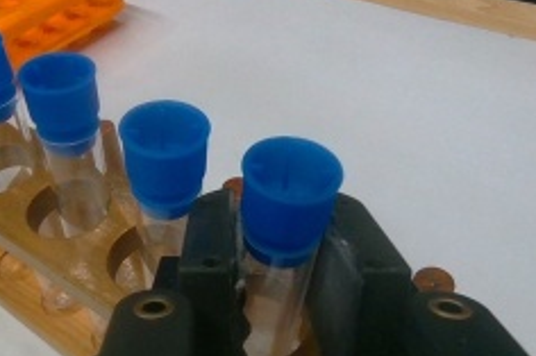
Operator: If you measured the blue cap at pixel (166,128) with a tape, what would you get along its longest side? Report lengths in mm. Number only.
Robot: 19
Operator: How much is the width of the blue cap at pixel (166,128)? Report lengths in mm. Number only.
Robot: 12
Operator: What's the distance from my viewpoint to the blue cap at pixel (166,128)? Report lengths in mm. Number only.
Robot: 78
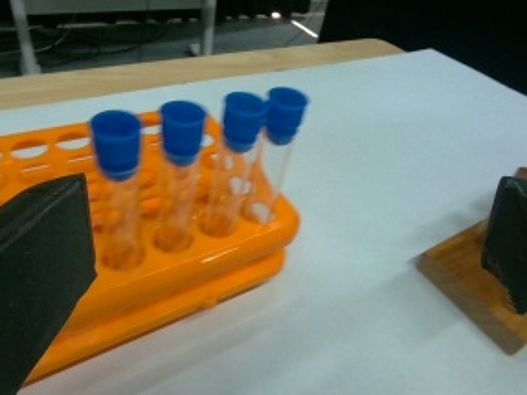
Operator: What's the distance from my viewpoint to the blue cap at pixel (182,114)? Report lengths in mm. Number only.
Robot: 136
